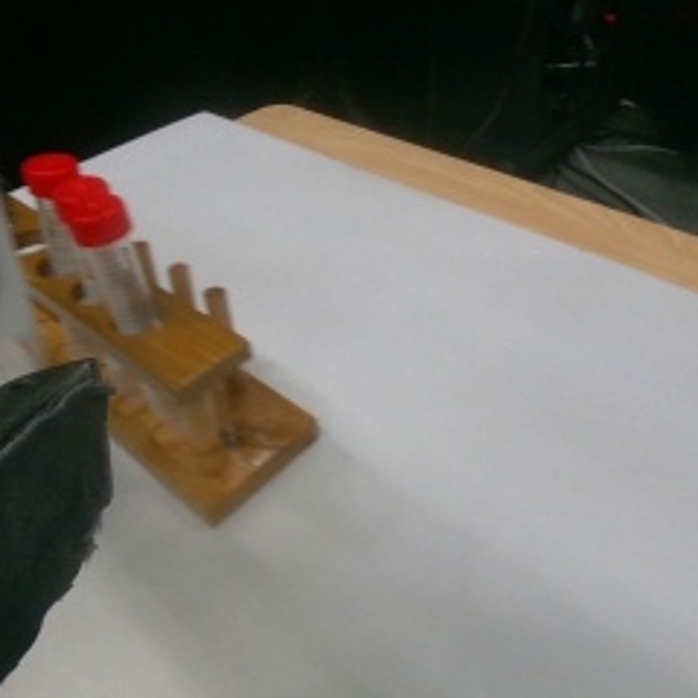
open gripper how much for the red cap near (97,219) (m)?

Roughly 0.019 m

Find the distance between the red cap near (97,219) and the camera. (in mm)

Roughly 212 mm

